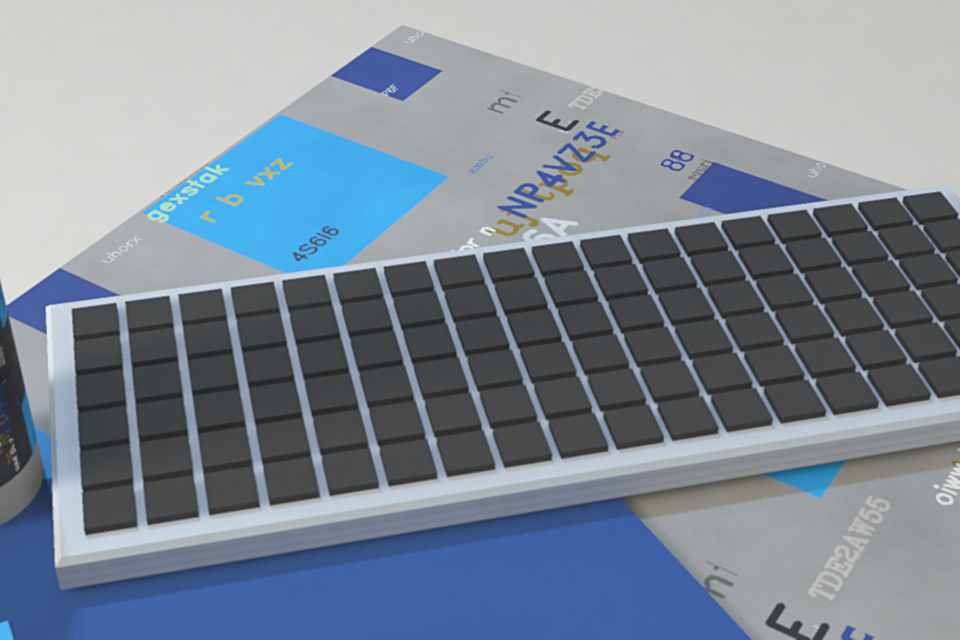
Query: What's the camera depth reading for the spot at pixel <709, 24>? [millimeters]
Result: The spot at pixel <709, 24> sits 2292mm from the camera.
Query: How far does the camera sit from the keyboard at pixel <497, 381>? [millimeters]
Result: The distance between the lens and the keyboard at pixel <497, 381> is 543mm.
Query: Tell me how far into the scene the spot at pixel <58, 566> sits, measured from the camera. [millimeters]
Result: Along the camera's viewing axis, the spot at pixel <58, 566> is 484mm out.
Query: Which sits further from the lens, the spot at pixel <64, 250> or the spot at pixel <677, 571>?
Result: Between the spot at pixel <64, 250> and the spot at pixel <677, 571>, the one that lies farther from the camera is the spot at pixel <64, 250>.
